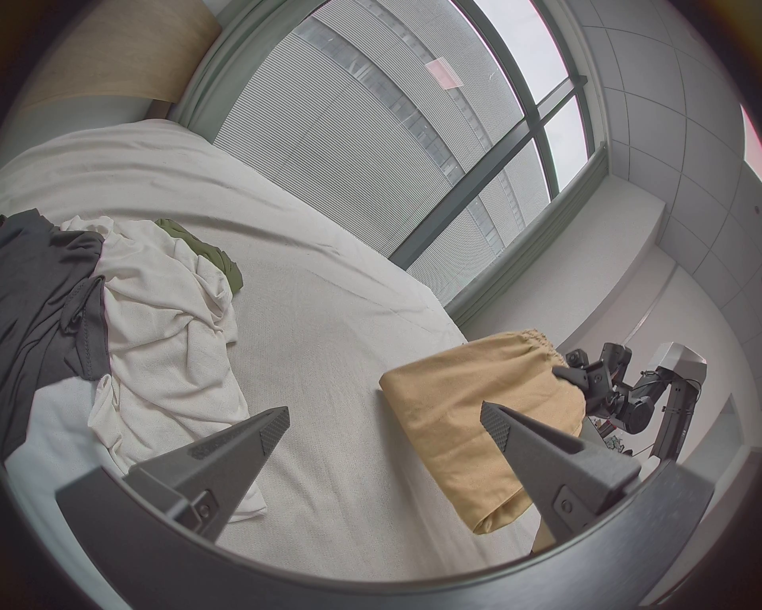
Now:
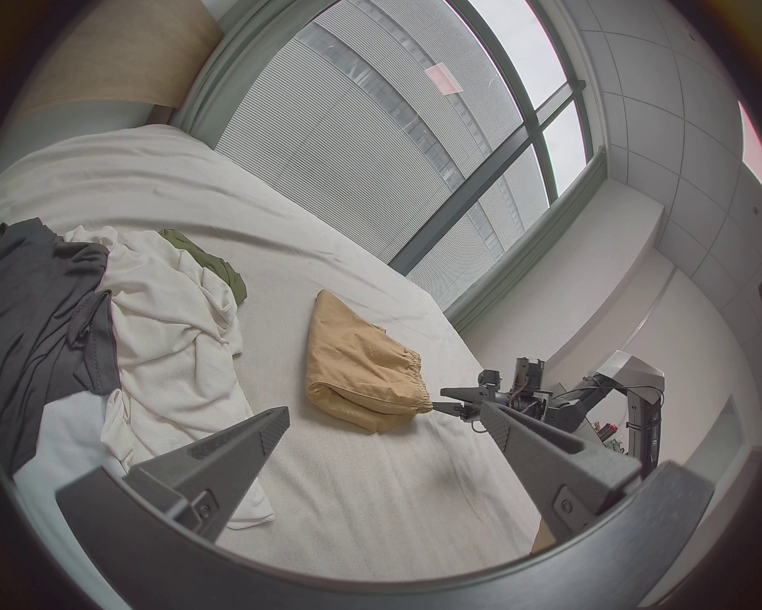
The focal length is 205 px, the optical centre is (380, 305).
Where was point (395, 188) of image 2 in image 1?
[395, 183]
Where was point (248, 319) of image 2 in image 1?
[243, 308]
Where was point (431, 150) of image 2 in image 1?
[432, 145]
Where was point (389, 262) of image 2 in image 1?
[389, 256]
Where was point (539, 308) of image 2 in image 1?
[539, 304]
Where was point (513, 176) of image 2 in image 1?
[514, 171]
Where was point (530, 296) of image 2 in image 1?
[530, 292]
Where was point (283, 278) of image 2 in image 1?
[281, 269]
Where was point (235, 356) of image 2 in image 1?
[229, 345]
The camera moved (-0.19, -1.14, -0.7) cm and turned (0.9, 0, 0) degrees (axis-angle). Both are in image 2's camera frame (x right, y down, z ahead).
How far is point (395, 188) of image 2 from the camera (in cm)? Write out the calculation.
Match in image 1: (395, 183)
Lens distortion: too large to triangulate
Depth ≈ 118.2 cm
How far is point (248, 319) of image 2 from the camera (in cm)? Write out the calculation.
Match in image 1: (243, 308)
Lens distortion: too large to triangulate
Depth ≈ 26.3 cm
